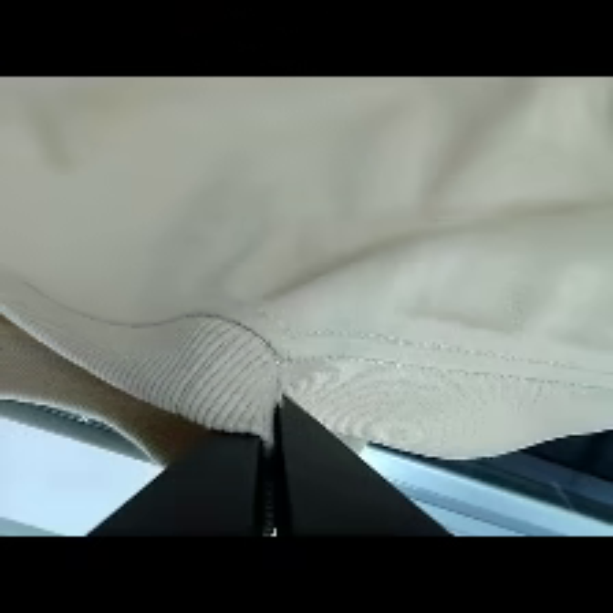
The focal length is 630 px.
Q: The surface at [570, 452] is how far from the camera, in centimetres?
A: 33.0 centimetres.
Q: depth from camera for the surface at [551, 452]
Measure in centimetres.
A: 33.1 centimetres.
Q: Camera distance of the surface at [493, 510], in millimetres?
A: 345 millimetres.
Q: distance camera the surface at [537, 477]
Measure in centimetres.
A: 33.7 centimetres.
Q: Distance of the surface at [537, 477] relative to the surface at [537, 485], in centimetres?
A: 0.5 centimetres.
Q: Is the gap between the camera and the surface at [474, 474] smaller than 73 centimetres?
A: Yes.
